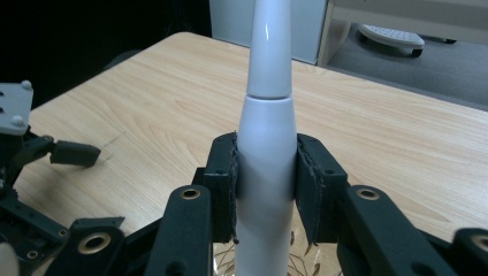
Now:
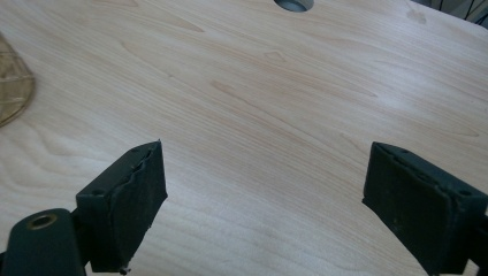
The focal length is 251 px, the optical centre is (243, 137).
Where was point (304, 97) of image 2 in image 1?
out of view
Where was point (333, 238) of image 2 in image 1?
out of view
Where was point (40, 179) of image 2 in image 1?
out of view
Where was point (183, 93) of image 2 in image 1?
out of view
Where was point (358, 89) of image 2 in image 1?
out of view
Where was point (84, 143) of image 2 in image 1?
out of view
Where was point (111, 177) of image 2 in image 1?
on the gripper
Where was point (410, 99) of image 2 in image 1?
out of view
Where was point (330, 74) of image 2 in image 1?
out of view
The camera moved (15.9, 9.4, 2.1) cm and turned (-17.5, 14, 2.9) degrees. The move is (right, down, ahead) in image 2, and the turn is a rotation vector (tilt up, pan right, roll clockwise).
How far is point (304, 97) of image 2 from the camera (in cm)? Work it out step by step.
Same point in image 1: out of view, so can't triangulate
Depth ≈ 22.1 cm
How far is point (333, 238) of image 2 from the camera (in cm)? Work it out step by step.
Same point in image 1: out of view, so can't triangulate
Depth ≈ 16.8 cm
